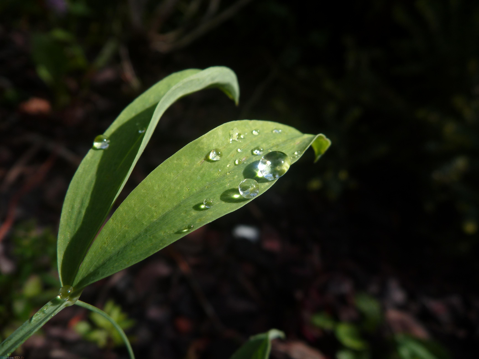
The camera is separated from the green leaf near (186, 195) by 6.3 cm.
